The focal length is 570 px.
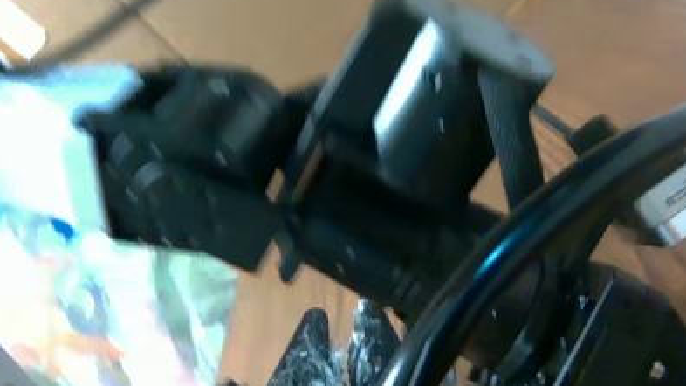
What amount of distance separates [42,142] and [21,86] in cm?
3.4

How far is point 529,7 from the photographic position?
0.823 metres

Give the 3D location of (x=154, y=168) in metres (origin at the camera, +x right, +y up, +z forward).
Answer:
(-0.069, 0.009, 0.205)

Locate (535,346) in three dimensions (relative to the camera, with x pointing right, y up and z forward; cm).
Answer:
(7.2, -5.7, 22.0)

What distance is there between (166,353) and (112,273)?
7.58 inches

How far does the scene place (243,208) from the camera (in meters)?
0.209

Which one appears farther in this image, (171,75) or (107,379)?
(107,379)

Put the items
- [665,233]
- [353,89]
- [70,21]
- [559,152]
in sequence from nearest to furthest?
[353,89], [665,233], [559,152], [70,21]

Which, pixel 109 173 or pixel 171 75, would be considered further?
pixel 171 75

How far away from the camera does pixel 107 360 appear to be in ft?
3.595

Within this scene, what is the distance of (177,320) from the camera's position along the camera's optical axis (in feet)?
3.525

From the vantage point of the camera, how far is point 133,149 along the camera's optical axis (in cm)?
20.3

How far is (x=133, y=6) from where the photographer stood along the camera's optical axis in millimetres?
843

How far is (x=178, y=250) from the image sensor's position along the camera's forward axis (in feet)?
0.711

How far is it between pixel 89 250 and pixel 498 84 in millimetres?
975

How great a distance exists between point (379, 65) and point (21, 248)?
1006 mm

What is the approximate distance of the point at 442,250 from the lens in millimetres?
227

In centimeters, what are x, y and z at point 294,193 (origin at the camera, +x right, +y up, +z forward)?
(-1.9, 0.0, 21.6)

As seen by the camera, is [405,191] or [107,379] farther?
[107,379]

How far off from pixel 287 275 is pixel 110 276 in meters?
0.888

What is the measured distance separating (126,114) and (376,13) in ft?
0.343

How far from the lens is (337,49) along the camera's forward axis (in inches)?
34.52

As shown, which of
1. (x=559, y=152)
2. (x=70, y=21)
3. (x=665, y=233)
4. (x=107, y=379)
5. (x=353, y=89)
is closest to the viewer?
(x=353, y=89)
